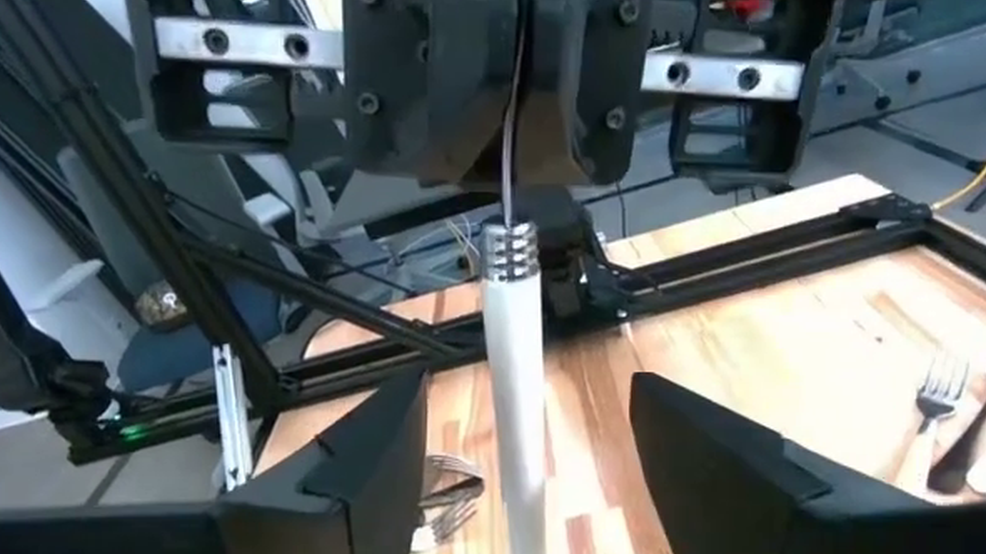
Query: By how much, and which way, is the utensil at x=951, y=471 off to the side of the gripper?
(a) 289 millimeters left
(b) 289 millimeters right
Result: b
Query: Ignoring left-right and up-down, how far ahead of the fingers along the approach axis is the fork at x=940, y=391?
(a) 252 millimeters
(b) 168 millimeters
Result: a
Query: Should the gripper go up or down in the onboard camera view so it's aimed squarely at the utensil at x=951, y=471?
(a) down
(b) up
Result: a
Query: Sideways, where's the fork at x=940, y=391 compared to the fingertips?
(a) 321 millimeters right
(b) 321 millimeters left
Result: a
